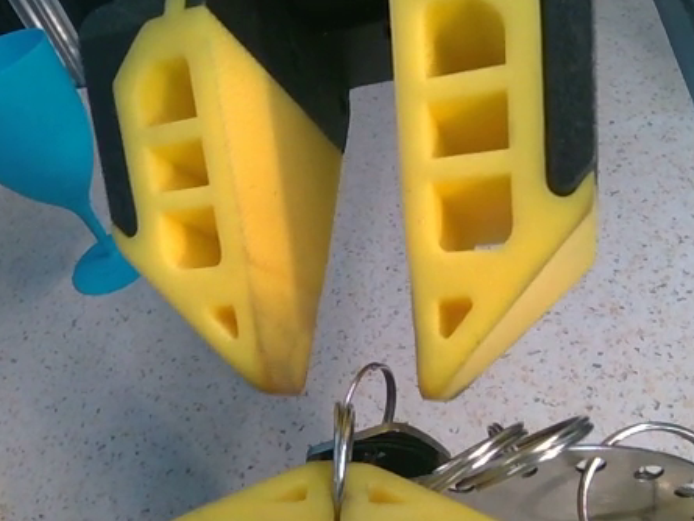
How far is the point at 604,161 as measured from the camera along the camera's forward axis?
1.287 ft

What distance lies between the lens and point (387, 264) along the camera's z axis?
14.89 inches

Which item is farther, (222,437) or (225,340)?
(222,437)

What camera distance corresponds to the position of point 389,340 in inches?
13.19

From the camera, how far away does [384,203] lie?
0.423 m

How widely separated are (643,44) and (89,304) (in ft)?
1.521

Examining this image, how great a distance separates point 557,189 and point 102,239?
0.434 metres

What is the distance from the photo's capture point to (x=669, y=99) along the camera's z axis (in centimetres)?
42.0

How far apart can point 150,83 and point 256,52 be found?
0.020 m

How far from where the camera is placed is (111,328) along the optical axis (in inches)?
16.03

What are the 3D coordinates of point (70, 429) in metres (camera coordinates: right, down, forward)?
(-0.163, 0.100, 0.350)

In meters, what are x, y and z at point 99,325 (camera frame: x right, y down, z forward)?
(-0.172, 0.045, 0.413)

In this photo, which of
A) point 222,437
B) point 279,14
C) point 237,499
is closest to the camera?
point 237,499

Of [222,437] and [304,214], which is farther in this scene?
[222,437]

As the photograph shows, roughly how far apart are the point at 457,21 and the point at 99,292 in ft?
1.344

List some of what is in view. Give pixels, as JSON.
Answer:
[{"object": "thin metal ring", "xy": [365, 400]}]

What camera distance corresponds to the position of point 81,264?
1.535ft

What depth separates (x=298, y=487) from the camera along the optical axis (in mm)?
81
